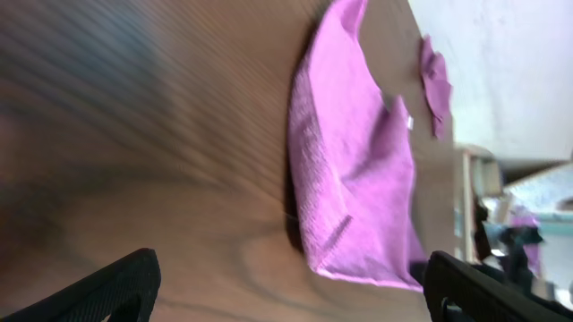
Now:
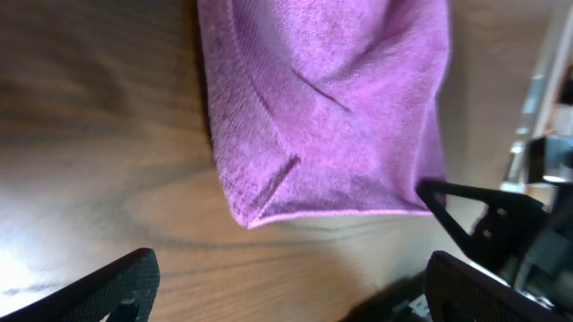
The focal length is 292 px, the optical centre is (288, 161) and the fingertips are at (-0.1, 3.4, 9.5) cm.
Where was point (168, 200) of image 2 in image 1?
[260, 250]
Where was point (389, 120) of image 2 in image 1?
[384, 214]
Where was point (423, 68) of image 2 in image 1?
[401, 178]
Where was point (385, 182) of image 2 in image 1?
[386, 263]
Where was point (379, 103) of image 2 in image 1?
[376, 201]
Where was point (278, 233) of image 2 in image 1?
[318, 299]
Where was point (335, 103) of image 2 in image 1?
[351, 194]
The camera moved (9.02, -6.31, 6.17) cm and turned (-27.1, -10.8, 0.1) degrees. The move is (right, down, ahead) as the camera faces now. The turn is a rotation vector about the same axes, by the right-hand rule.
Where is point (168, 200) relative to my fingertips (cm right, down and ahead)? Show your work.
Match in image 1: (260, 250)
Lens distortion: small
Corrected for the turn = (260, 250) rotated by (27.1, 10.8, -0.1) degrees = (316, 108)
Parallax in x = 316 - 168 = 148 px
Pixels from centre = 316 - 288 = 28 px
Depth = (focal length · move right - pixels from centre · move ahead) / parallax = (292 · 9.02 - 28 · 6.17) / 148 = (2633.84 - 172.76) / 148 = 2461.08 / 148 = 16.6 cm
Right of the camera = (x - centre x) · depth / focal length = (168 - 288) · 16.6 / 292 = -6.8 cm
Down from the camera = (y - centre y) · depth / focal length = (200 - 161) · 16.6 / 292 = 2.2 cm
From the fingertips = (right, down, depth) - fingertips = (-6.8, 2.2, 16.6) - (-0.1, 3.4, 9.5) = (-6.7, -1.2, 7.1) cm
Would the fingertips close on that exact spot? no
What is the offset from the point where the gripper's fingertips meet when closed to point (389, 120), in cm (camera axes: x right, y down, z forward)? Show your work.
Match in image 1: (384, 214)
Lens distortion: small
Corrected for the turn = (384, 214) rotated by (27.1, 10.8, -0.1) degrees = (455, 71)
Parallax in x = 455 - 389 = 66 px
Pixels from centre = 455 - 288 = 167 px
Depth = (focal length · move right - pixels from centre · move ahead) / parallax = (292 · 9.02 - 167 · 6.17) / 66 = (2633.84 - 1030.39) / 66 = 1603.45 / 66 = 24.3 cm
Right of the camera = (x - centre x) · depth / focal length = (389 - 288) · 24.3 / 292 = 8.4 cm
Down from the camera = (y - centre y) · depth / focal length = (120 - 161) · 24.3 / 292 = -3.4 cm
From the fingertips = (right, down, depth) - fingertips = (8.4, -3.4, 24.3) - (-0.1, 3.4, 9.5) = (8.5, -6.8, 14.8) cm
Would the fingertips close on that exact spot? no
